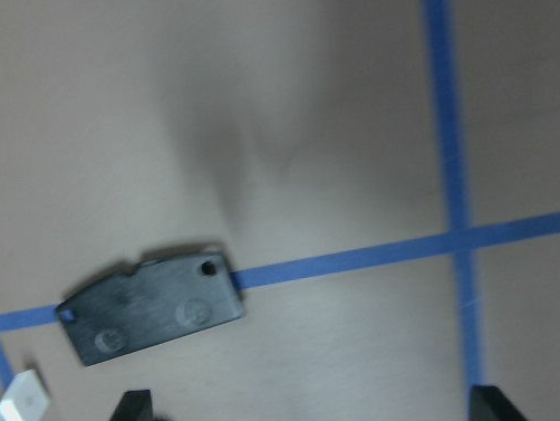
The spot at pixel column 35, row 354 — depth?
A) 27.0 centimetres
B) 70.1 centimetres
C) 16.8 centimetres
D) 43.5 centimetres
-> A) 27.0 centimetres
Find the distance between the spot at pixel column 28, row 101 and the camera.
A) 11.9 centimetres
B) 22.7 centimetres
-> B) 22.7 centimetres
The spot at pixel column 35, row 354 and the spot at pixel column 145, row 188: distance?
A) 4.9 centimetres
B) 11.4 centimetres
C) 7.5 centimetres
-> B) 11.4 centimetres
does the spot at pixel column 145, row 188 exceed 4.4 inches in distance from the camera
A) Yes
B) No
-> A) Yes
